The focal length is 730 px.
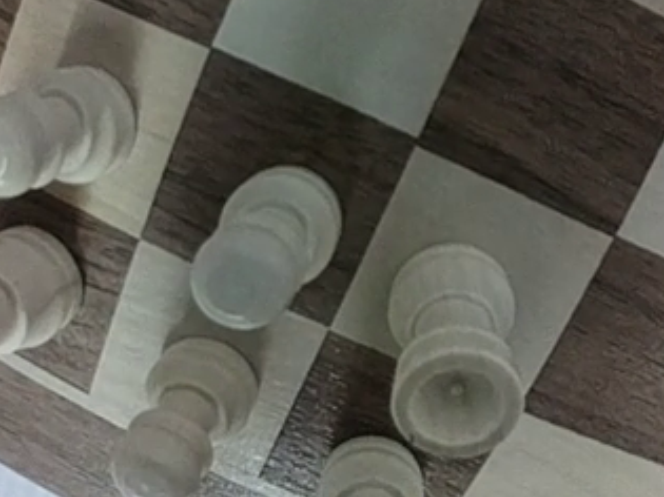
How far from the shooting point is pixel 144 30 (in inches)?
3.74

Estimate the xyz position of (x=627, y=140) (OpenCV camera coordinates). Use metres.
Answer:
(0.040, -0.014, 0.091)

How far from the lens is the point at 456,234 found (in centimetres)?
9.8

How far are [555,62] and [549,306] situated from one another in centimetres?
3.4

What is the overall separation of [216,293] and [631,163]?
0.188ft

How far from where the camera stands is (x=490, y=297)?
0.094m

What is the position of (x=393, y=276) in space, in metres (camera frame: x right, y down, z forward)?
(0.008, 0.004, 0.101)

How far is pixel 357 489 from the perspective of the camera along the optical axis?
3.91 inches

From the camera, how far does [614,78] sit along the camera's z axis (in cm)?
8.9

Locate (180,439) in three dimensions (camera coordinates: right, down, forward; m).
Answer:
(-0.019, 0.024, 0.088)

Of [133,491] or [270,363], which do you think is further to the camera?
[270,363]

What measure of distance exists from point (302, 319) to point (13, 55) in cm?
5.8

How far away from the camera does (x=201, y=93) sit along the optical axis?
0.097 meters

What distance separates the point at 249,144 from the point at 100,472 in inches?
2.55

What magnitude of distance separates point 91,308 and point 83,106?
0.113ft

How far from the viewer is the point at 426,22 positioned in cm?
9.0

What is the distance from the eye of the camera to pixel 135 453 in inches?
3.38

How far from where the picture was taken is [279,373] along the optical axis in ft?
0.354

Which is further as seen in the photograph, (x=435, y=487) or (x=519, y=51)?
(x=435, y=487)

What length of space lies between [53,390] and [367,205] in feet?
0.204
